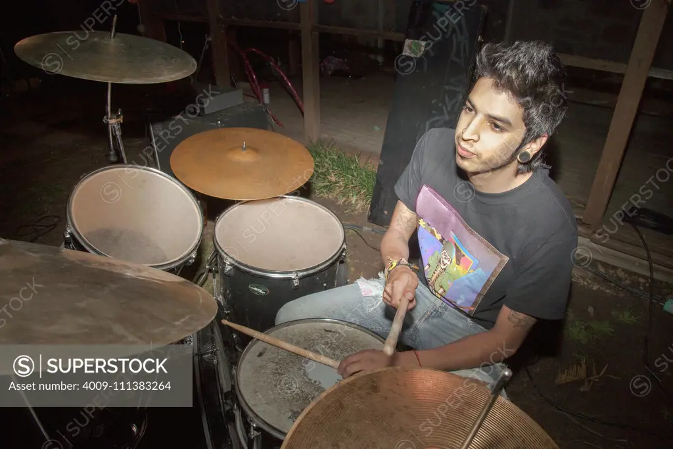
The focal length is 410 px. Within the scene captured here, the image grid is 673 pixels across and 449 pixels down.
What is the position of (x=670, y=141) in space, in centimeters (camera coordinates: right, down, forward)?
(482, -120, 594)

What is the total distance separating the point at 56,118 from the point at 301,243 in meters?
5.50

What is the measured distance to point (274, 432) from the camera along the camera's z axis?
146 centimetres

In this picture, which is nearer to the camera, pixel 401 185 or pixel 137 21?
pixel 401 185

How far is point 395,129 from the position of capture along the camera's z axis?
3.64m

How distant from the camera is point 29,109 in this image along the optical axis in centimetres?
639

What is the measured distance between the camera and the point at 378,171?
151 inches

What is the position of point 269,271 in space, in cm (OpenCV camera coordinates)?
(-35, 24, 214)

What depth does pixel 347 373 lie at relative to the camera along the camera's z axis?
4.65 feet

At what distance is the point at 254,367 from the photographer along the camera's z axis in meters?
1.72

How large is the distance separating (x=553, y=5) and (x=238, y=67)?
14.0 feet

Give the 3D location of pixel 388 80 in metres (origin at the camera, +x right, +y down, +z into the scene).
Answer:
(1.01, -2.82, 8.07)

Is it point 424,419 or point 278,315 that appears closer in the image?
point 424,419

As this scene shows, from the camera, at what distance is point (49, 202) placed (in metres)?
4.23

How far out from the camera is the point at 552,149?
12.9 feet

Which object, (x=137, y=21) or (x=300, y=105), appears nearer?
(x=300, y=105)

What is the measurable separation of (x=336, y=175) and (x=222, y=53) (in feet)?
7.17

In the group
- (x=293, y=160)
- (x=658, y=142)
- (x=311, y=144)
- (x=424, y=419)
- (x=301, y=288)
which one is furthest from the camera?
(x=658, y=142)

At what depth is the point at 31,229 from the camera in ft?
12.4

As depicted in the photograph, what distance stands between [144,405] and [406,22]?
11.6ft

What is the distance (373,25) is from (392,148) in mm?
1239

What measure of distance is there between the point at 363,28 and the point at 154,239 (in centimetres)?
281

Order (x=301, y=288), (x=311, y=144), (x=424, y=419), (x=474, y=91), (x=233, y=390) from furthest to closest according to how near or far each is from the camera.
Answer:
(x=311, y=144) → (x=301, y=288) → (x=233, y=390) → (x=474, y=91) → (x=424, y=419)
